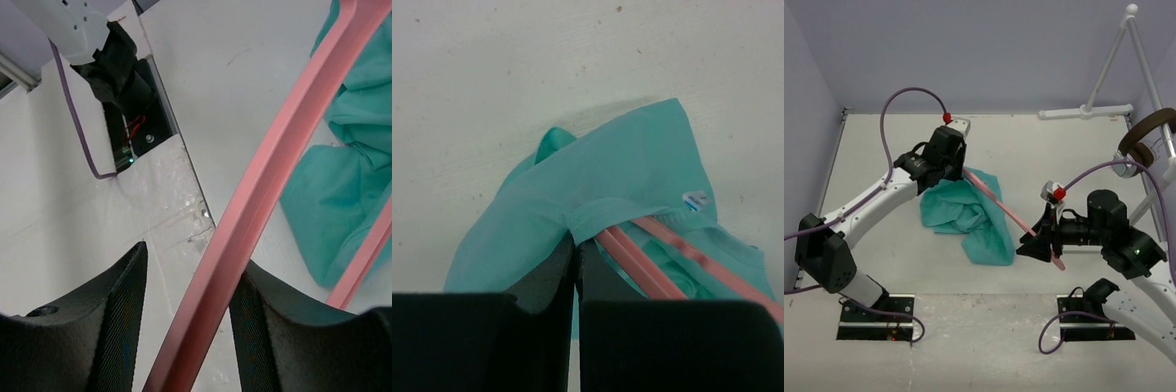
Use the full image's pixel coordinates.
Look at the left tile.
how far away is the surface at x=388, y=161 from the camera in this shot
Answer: I'd estimate 329 mm.
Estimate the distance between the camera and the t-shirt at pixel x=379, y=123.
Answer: The camera is 304 mm from the t-shirt at pixel x=379, y=123.
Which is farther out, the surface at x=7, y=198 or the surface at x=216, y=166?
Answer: The surface at x=7, y=198 sits farther back.
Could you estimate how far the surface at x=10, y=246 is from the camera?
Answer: Its depth is about 596 mm.
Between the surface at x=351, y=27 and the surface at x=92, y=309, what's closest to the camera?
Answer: It looks like the surface at x=92, y=309 is nearer.
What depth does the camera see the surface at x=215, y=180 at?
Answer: Roughly 452 mm.
